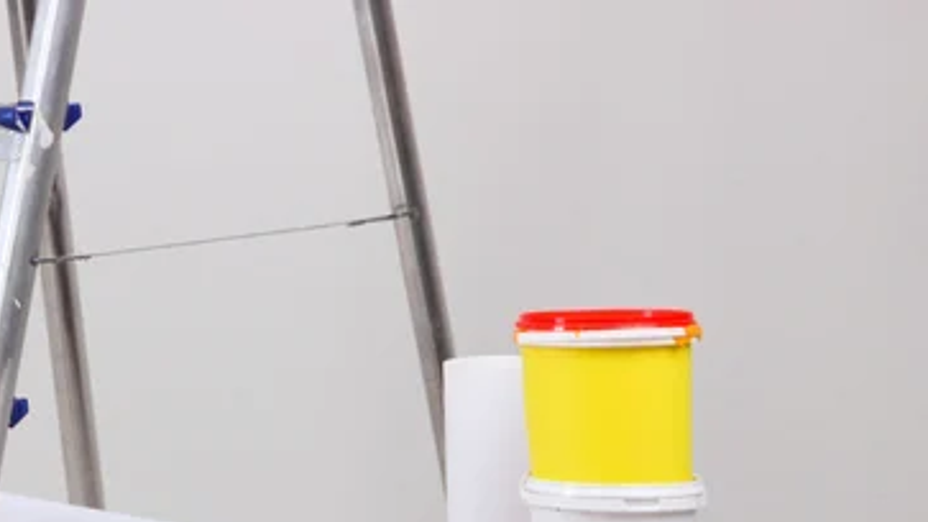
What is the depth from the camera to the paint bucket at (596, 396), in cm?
352.0
